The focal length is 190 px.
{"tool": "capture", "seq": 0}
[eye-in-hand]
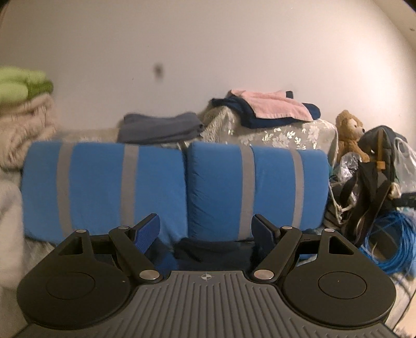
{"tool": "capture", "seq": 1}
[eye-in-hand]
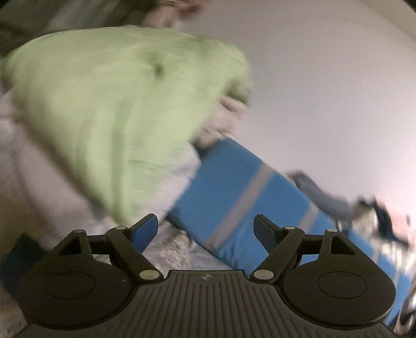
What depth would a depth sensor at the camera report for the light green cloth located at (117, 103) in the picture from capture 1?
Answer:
20.5 cm
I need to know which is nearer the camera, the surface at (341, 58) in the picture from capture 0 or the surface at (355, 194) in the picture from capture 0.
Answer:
The surface at (355, 194) in the picture from capture 0
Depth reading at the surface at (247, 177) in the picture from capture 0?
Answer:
61.3 cm
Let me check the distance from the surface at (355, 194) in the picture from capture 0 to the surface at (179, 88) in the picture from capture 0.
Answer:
92.0 cm
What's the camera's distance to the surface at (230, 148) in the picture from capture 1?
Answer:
59.4 cm
